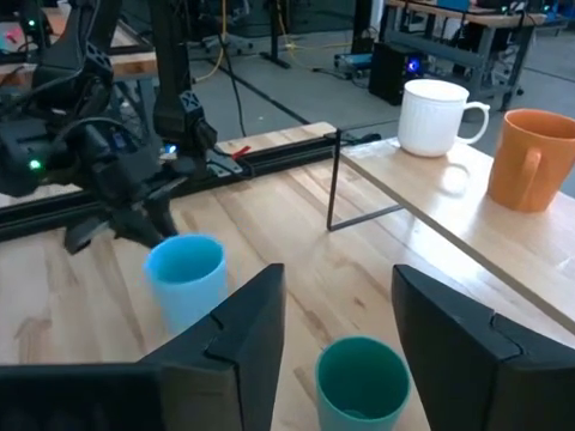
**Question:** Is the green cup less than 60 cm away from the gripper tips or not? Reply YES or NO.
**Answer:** YES

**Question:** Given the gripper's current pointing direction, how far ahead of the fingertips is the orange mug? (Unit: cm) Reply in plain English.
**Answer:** Approximately 29.8 cm.

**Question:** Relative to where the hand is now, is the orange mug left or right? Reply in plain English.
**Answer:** Hmm, right.

